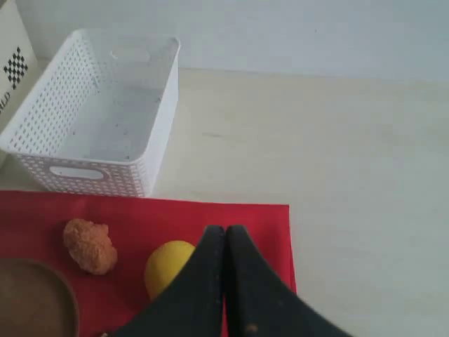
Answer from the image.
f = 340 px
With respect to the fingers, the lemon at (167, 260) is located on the left.
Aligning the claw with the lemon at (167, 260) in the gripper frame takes 4.8 centimeters to the left and 11.8 centimeters down.
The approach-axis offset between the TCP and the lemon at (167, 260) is 15.0 centimeters.
